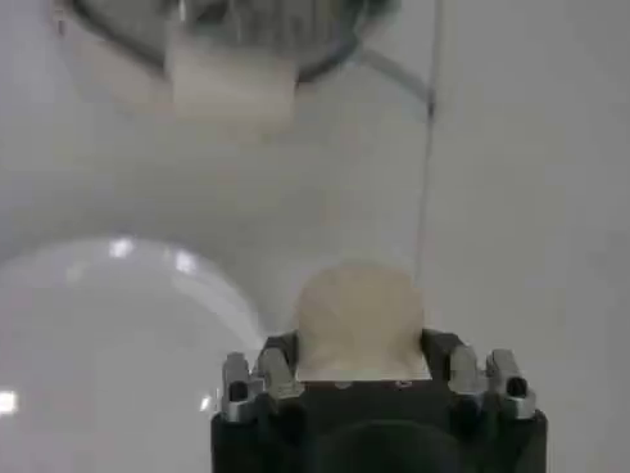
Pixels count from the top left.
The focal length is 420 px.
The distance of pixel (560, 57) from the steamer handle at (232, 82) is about 676 millimeters.
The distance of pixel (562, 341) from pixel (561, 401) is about 97 millimeters.
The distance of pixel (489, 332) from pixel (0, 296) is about 580 millimeters.
